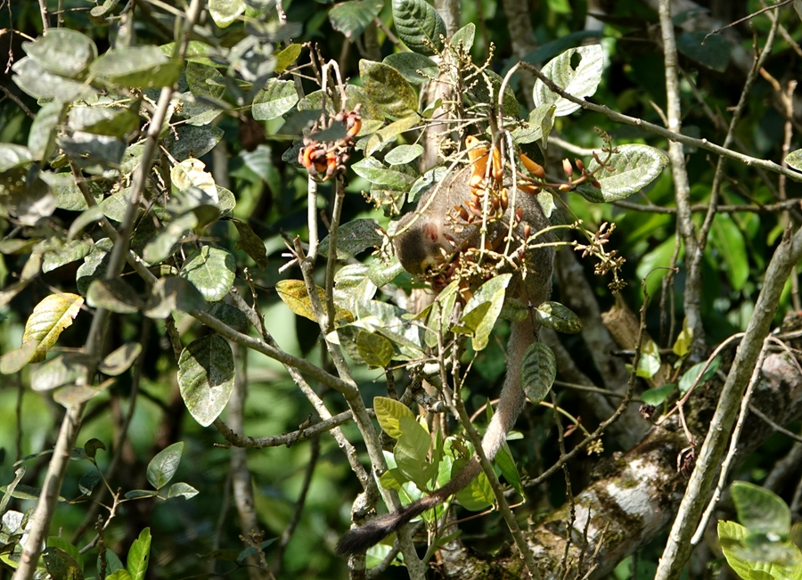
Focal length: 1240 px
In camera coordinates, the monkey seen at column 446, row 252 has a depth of 1.65 m.
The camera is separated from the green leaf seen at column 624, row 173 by 1.32 m.
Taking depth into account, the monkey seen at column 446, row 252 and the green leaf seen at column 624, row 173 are 0.38 m apart.
